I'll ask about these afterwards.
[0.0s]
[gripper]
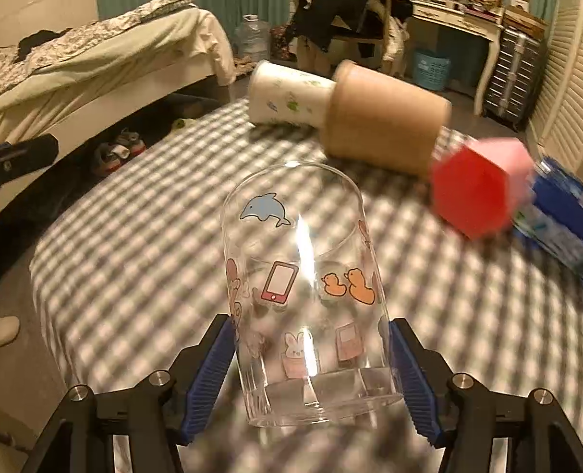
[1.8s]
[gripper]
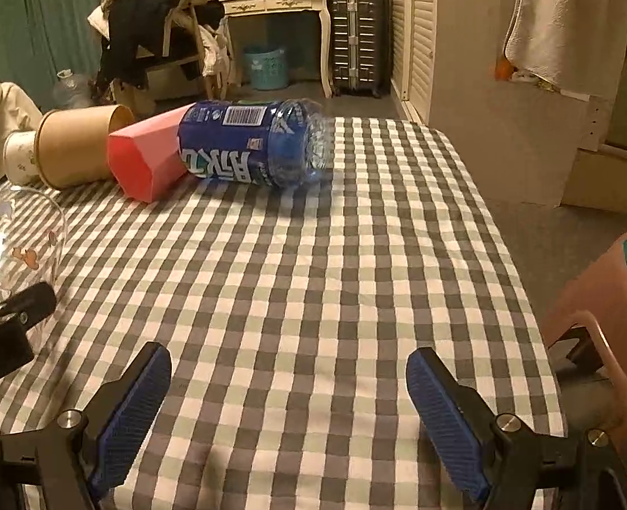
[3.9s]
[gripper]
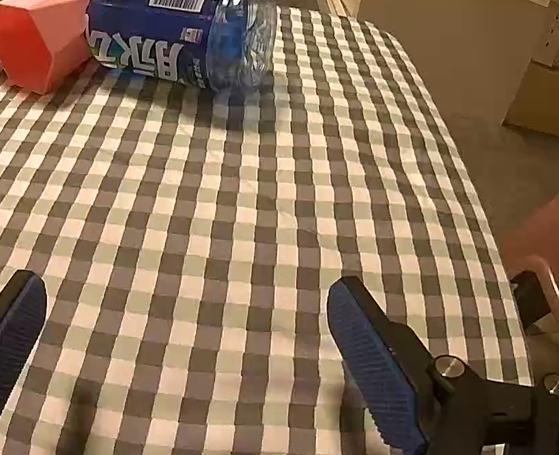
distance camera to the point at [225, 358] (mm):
152
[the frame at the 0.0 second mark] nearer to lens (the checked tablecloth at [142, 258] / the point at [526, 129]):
checked tablecloth at [142, 258]
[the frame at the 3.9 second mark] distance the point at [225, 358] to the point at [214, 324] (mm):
15
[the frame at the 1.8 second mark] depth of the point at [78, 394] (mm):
142
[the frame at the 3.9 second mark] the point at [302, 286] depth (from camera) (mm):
178
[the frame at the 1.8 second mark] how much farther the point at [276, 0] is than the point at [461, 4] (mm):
935
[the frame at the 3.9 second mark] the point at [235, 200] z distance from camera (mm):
202
